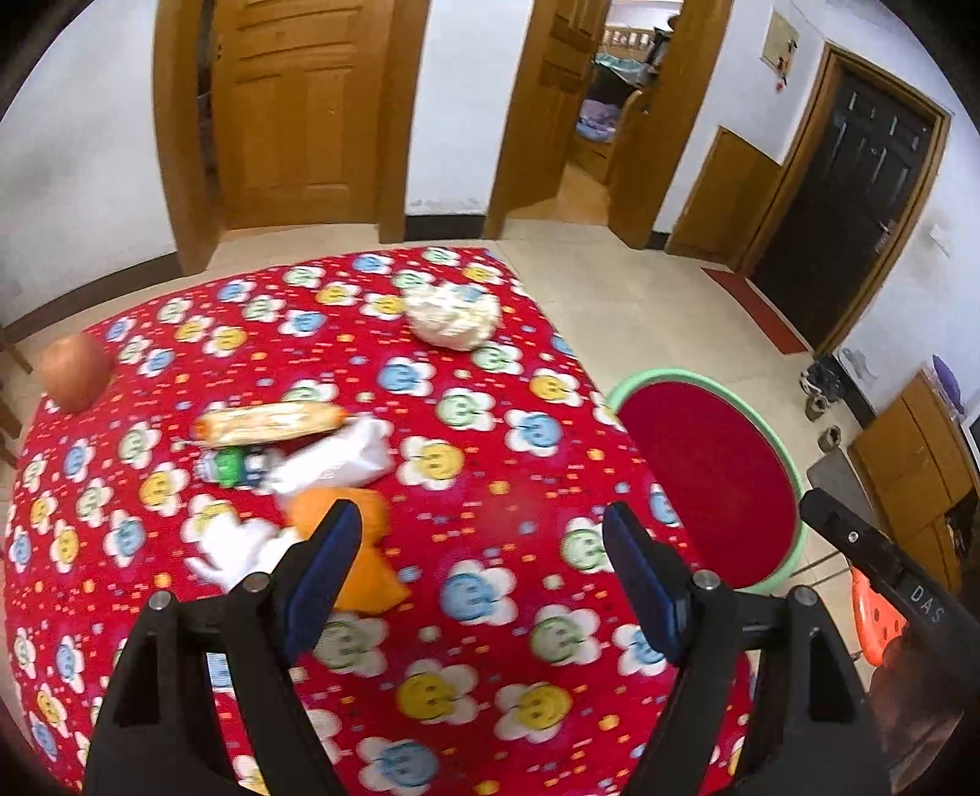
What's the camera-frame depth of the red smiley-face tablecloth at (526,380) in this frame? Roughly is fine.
approximately 28 cm
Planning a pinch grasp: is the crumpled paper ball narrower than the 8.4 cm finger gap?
yes
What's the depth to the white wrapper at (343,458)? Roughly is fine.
approximately 19 cm
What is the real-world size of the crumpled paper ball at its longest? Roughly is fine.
approximately 7 cm
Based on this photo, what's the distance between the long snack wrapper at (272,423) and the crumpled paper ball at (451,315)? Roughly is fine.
approximately 14 cm
